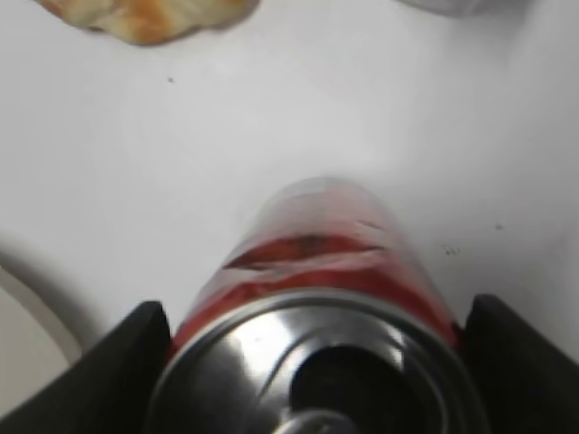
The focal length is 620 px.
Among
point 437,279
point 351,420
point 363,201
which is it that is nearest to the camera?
point 351,420

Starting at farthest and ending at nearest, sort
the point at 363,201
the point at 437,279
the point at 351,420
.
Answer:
the point at 437,279, the point at 363,201, the point at 351,420

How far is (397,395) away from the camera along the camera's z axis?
0.285ft

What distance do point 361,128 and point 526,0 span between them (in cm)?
7.9

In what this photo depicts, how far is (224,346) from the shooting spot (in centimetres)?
8.9

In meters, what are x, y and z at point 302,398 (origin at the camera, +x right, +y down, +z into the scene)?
(0.002, 0.025, 0.086)

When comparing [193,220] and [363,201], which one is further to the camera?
[193,220]

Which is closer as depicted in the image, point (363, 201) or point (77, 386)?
point (77, 386)

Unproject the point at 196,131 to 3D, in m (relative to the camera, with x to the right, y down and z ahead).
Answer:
(-0.038, -0.035, 0.256)

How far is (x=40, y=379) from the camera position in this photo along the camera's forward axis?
27.2 cm

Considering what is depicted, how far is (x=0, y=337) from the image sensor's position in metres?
0.271

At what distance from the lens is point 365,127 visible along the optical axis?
249 mm

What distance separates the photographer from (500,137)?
244mm

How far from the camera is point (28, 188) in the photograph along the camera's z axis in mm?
268

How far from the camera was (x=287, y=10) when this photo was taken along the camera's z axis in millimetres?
244

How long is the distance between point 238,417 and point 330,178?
173mm

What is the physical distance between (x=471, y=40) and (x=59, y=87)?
0.166 m

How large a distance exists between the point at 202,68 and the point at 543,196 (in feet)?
0.483

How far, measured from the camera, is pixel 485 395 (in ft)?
0.337

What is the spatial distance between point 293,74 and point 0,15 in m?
0.119

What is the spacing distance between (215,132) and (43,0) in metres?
0.078

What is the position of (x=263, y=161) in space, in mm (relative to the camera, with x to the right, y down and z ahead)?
(-11, -23, 256)
